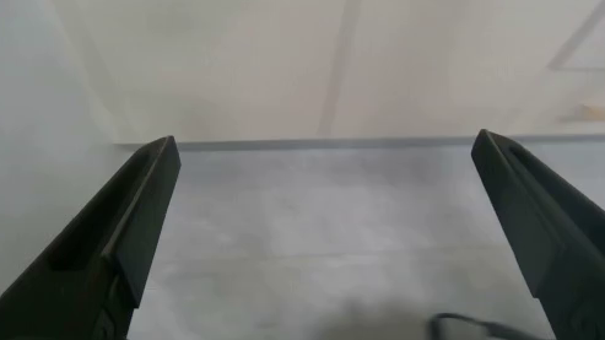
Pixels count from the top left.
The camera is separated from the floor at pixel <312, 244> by 0.830 meters.
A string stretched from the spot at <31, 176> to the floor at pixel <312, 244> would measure 0.514 meters.
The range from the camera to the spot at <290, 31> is 0.594 meters.
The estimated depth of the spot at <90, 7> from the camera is 0.516 meters.
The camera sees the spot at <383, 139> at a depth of 0.943 meters.
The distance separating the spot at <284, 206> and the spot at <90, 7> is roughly 0.514 meters.
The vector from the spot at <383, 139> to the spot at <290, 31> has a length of 0.428 meters.
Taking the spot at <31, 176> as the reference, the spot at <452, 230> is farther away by 0.399 meters.
